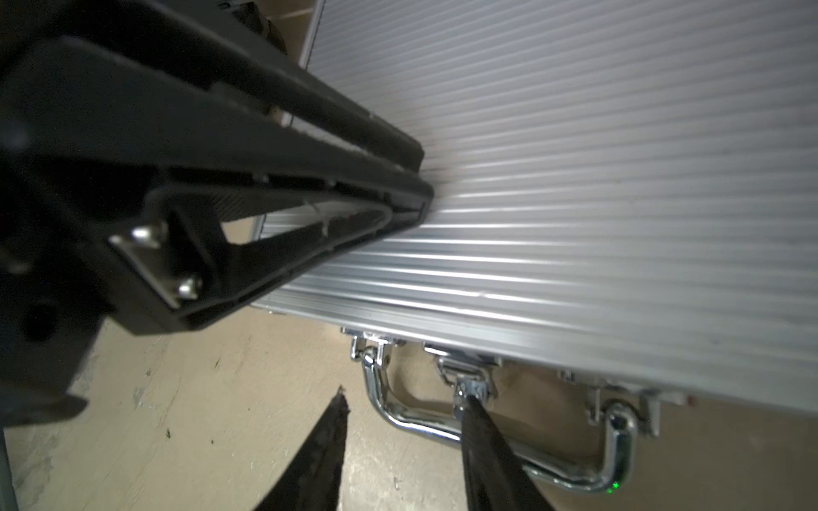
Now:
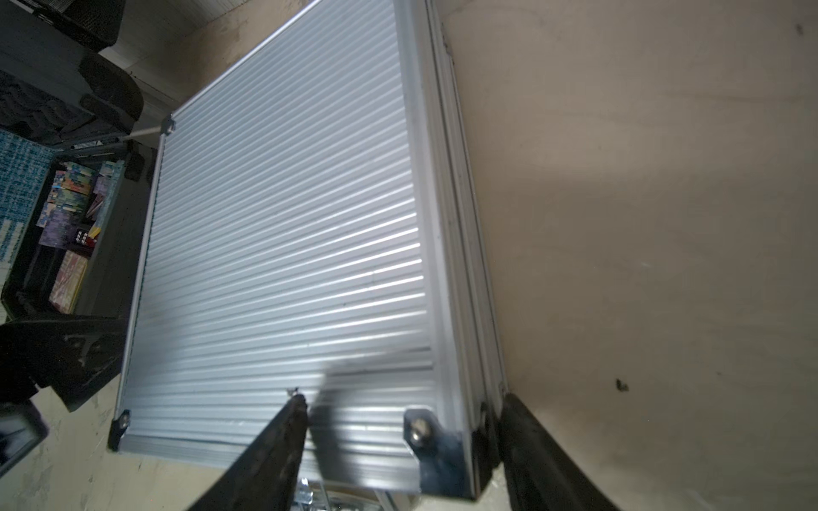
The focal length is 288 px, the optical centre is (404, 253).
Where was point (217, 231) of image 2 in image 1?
[448, 47]
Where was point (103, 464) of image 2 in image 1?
[166, 358]
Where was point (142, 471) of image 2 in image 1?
[221, 368]
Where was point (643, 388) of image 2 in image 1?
out of view
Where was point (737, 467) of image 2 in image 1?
out of view
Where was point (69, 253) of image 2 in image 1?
hidden
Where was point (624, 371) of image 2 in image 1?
out of view
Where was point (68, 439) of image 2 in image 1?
[121, 329]
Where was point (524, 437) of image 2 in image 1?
on the gripper
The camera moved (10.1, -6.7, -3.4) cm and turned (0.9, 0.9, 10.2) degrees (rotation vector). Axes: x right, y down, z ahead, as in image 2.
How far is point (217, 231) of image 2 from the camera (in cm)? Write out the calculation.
Match in image 1: (448, 47)
Lens distortion: small, but non-square pixels can throw off triangulation
Depth by eye ~ 15.2 cm
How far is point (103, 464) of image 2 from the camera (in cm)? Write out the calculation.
Match in image 1: (166, 358)
Lens distortion: small, but non-square pixels can throw off triangulation
Depth by eye ~ 27.9 cm
